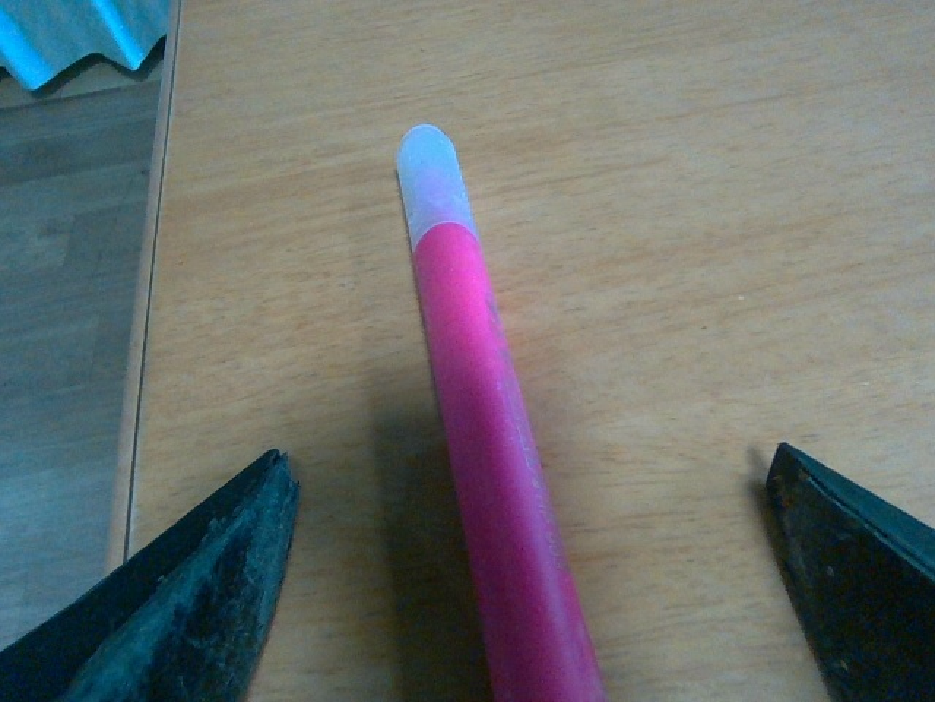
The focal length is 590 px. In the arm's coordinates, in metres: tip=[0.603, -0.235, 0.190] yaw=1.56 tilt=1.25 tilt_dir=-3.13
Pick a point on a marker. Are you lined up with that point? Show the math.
Marker: pixel (536, 642)
Spot straight below the gripper: (525, 465)
Gap right in the image ≈ -0.001 m
Gap up in the image ≈ -0.029 m
Image right, in the arm's axes = (cos(yaw), sin(yaw)) = (cos(1.56), sin(1.56)) = (0.011, 1.000)
Image up, in the arm's axes = (-sin(yaw), cos(yaw)) = (-1.000, 0.011)
Move = gap right × image right + gap up × image up = -0.001 × (0.011, 1.000) + (-0.029) × (-1.000, 0.011) = (0.029, -0.001) m
Target = tip + move = (0.603, -0.235) + (0.029, -0.001) = (0.632, -0.236) m
Length of the move = √(0.029² + (-0.001)²) = 0.029 m
Lined up (within 0.02 m)? 0.029 ≥ 0.02, so no
